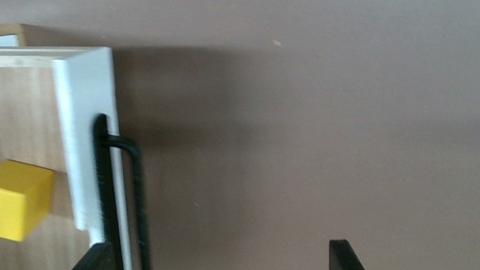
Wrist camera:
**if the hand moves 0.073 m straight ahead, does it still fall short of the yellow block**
yes

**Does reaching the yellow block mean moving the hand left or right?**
left

